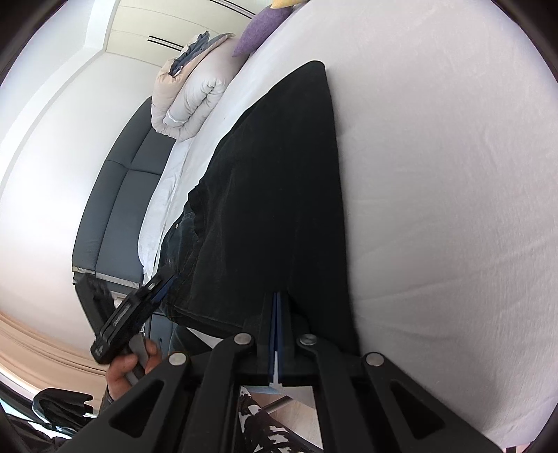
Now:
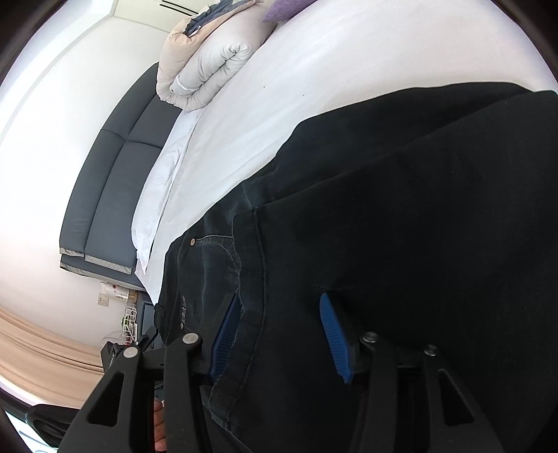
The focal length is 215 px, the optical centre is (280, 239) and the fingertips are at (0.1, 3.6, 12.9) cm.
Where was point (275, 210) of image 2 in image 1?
[214, 189]
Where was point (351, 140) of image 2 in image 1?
[254, 138]
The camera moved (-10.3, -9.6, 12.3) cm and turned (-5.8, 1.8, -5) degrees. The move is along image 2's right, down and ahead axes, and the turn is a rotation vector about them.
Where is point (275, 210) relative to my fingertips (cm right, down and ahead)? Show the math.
In image 1: (214, 189)
Lens distortion: too large to triangulate
Depth ≈ 15.3 cm
Right of the camera = (x - centre x) × depth / focal length = (275 - 280) × 15.3 / 215 = -0.4 cm
Down from the camera = (y - centre y) × depth / focal length = (210 - 239) × 15.3 / 215 = -2.1 cm
From the fingertips = (right, down, depth) - fingertips = (-0.4, -2.1, 15.3) - (0.1, 3.6, 12.9) = (-0.5, -5.7, 2.4) cm
Between the fingers? no
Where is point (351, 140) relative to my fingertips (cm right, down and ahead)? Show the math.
In image 1: (254, 138)
Lens distortion: too large to triangulate
Depth ≈ 13.3 cm
Right of the camera ≈ 5.0 cm
Down from the camera ≈ -7.0 cm
From the fingertips = (right, down, depth) - fingertips = (5.0, -7.0, 13.3) - (0.1, 3.6, 12.9) = (4.9, -10.6, 0.4) cm
Between the fingers? no
